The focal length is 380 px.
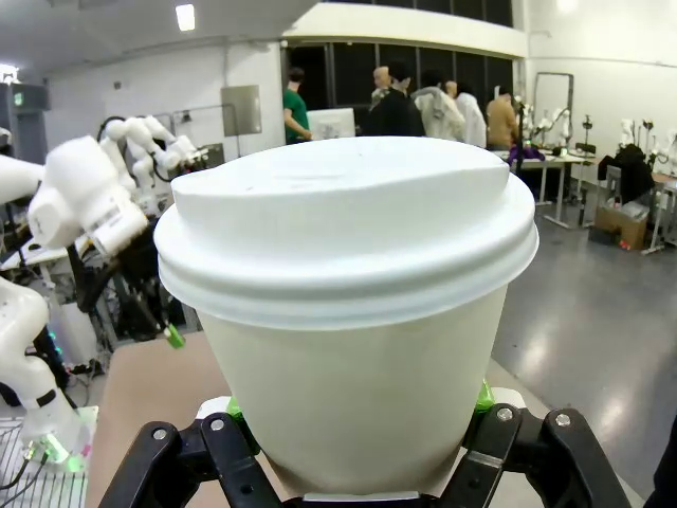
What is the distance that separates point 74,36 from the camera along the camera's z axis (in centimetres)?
298.5

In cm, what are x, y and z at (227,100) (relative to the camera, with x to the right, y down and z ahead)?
(-172.6, -253.9, 547.2)

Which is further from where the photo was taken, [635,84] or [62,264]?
[635,84]

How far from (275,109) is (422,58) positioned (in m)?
2.687

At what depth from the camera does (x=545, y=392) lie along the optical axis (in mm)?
1803

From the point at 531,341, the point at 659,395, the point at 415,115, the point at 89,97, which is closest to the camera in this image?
the point at 659,395

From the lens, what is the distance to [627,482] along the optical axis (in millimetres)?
1162

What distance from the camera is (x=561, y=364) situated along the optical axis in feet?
6.540

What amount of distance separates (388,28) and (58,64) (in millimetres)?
5192

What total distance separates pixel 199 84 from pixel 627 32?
6.467 meters

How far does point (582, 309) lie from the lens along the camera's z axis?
2.489 m

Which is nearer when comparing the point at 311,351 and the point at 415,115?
the point at 311,351

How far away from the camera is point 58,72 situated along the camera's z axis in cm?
433.1

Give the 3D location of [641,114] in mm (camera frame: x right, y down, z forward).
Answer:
(4121, -2017, 3778)

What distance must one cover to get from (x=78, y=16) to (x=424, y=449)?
161.37 inches

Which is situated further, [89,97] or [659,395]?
[89,97]

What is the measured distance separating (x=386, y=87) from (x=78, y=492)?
331.5cm

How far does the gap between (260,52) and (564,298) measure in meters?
5.451

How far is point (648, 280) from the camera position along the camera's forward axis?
2765mm

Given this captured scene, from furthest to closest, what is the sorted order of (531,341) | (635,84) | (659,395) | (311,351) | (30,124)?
(30,124) > (635,84) > (531,341) > (659,395) > (311,351)

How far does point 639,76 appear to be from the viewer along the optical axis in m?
3.624

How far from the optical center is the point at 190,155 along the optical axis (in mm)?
2106

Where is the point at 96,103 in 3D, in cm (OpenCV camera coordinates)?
(-374.7, -247.5, 477.0)
